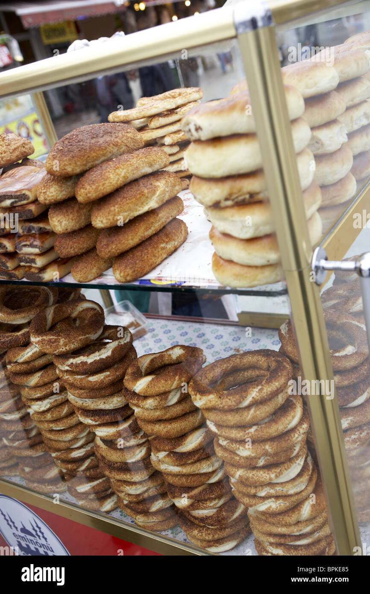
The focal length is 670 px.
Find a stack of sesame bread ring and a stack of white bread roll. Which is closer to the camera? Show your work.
Stack of sesame bread ring: at (63, 418), depth: about 117.8 cm
Stack of white bread roll: at (244, 186), depth: about 73.2 cm
Comparison: 73.2 < 117.8
Closer: stack of white bread roll
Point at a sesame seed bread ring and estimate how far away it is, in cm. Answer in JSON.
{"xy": [243, 392], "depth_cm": 89.9}
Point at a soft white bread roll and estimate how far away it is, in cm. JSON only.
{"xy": [232, 116], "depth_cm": 71.2}
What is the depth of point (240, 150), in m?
0.714
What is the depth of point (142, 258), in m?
0.879
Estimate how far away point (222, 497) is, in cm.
101.9
